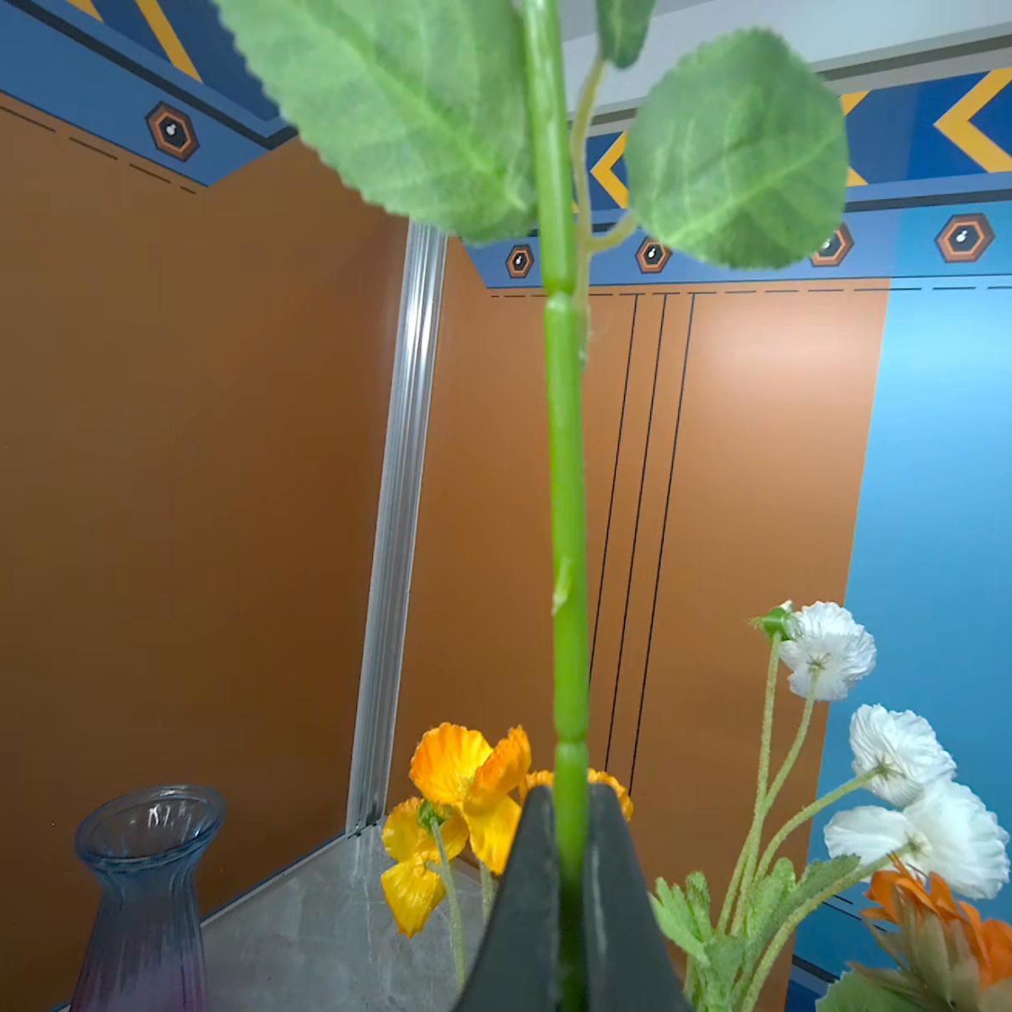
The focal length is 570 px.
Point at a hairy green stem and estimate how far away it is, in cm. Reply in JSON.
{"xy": [542, 33], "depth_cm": 6.9}
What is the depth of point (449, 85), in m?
0.070
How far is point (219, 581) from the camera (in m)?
0.658
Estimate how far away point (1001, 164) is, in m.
0.525
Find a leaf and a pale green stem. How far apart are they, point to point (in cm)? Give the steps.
Leaf: at (761, 201), depth ≈ 7.7 cm
Pale green stem: at (863, 873), depth ≈ 25.2 cm
Gap in the image plane ≈ 22.2 cm
Depth gap = 25.2 - 7.7 = 17.5 cm
Straight-line distance = √(gap in the image plane² + depth gap²) = √(22.2² + 17.5²) = 28.3 cm
